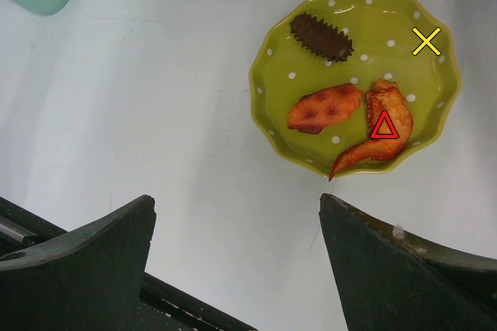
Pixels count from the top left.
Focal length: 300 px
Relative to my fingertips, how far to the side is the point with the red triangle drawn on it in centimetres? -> Right 13.4 centimetres
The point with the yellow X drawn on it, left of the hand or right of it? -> Right
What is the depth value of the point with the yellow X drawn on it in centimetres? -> 28.0 centimetres
